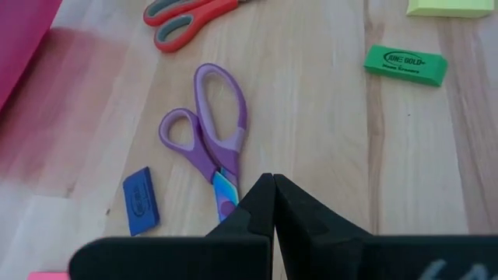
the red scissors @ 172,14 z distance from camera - 25.5cm
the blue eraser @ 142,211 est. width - 2.3cm
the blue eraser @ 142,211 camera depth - 18.1cm
